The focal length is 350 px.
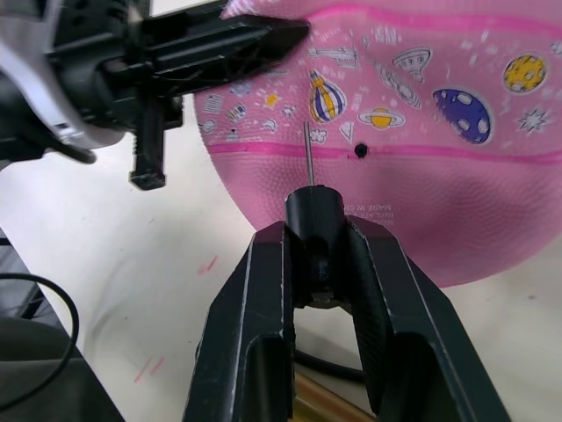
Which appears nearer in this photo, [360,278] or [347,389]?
[360,278]

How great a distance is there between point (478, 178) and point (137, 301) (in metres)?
0.28

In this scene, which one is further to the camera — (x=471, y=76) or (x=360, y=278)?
(x=471, y=76)

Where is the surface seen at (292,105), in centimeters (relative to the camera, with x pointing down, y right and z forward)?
(-5.0, 0.6, 16.9)

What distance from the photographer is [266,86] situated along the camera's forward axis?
0.557 ft

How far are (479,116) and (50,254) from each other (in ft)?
1.46

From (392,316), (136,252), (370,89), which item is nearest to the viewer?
(392,316)

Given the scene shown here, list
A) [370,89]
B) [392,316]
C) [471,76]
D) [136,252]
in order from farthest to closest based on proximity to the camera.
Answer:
[136,252] > [370,89] > [471,76] > [392,316]

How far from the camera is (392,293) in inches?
2.51

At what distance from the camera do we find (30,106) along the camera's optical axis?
139 mm

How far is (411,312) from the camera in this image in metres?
0.06

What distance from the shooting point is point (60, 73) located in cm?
13.6

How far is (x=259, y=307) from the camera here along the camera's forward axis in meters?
0.06

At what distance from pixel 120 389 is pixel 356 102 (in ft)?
0.91

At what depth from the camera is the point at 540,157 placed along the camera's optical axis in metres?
0.11

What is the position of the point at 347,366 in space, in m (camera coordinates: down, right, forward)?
(0.094, 0.040, 0.204)

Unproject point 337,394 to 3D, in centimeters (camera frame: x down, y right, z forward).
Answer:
(10.7, 3.3, 19.6)

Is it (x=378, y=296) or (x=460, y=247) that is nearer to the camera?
(x=378, y=296)

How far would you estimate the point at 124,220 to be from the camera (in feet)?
1.18

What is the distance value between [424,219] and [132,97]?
13.4 cm

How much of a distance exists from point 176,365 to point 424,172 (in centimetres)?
22.3

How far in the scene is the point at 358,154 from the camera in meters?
0.17
